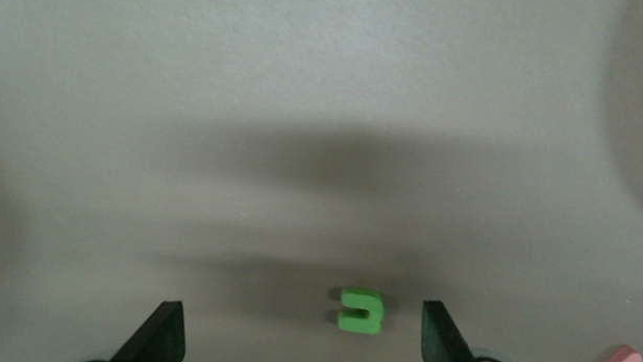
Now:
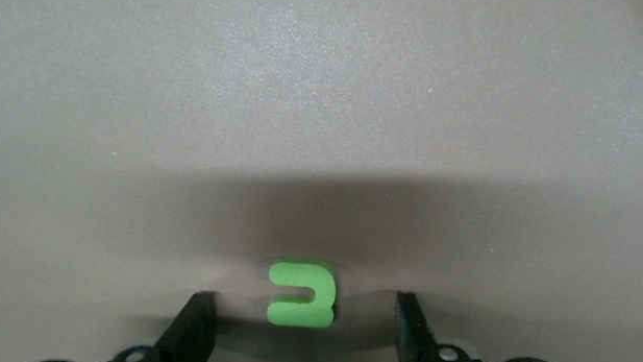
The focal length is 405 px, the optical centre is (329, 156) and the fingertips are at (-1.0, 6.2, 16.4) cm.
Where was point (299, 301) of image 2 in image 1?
[359, 316]
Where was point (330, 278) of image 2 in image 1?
[380, 303]
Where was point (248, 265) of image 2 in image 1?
[324, 287]
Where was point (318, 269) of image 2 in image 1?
[372, 298]
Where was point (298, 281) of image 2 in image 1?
[359, 305]
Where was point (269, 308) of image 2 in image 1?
[339, 320]
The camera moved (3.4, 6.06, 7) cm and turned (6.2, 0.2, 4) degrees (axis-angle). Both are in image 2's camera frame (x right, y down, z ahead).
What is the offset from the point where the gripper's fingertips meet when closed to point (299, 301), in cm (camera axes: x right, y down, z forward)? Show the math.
In image 1: (359, 316)
Lens distortion: small
Corrected for the turn = (359, 316) rotated by (-6.2, -0.2, -4) degrees = (372, 366)
Disparity in x = 372 - 299 = 73 px
Pixels from centre = 372 - 329 = 43 px
Depth = (focal length * move right - pixels from centre * move ahead) / disparity = (405 * 3.4 - 43 * 7) / 73 = (1377 - 301) / 73 = 1076 / 73 = 14.7 cm
Right of the camera = (x - centre x) * depth / focal length = (299 - 329) * 14.7 / 405 = -1.1 cm
Down from the camera = (y - centre y) * depth / focal length = (301 - 156) * 14.7 / 405 = 5.3 cm
From the fingertips = (right, down, depth) - fingertips = (-1.1, 5.3, 14.7) - (-1.0, 6.2, 16.4) = (-0.1, -0.9, -1.7) cm
Between the fingers? maybe
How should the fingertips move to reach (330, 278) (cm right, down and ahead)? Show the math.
In image 1: (380, 303)
Lens distortion: small
Corrected for the turn = (380, 303) rotated by (-6.2, -0.2, -4) degrees = (393, 351)
Disparity in y = 351 - 278 = 73 px
Pixels from centre = 351 - 156 = 195 px
Depth = (focal length * move down - pixels from centre * move ahead) / disparity = (405 * 6.06 - 195 * 7) / 73 = (2454.3 - 1365) / 73 = 1089.3 / 73 = 14.9 cm
Right of the camera = (x - centre x) * depth / focal length = (330 - 329) * 14.9 / 405 = 0.0 cm
Down from the camera = (y - centre y) * depth / focal length = (278 - 156) * 14.9 / 405 = 4.5 cm
From the fingertips = (right, down, depth) - fingertips = (0.0, 4.5, 14.9) - (-1.0, 6.2, 16.4) = (1.0, -1.7, -1.5) cm
Between the fingers? no
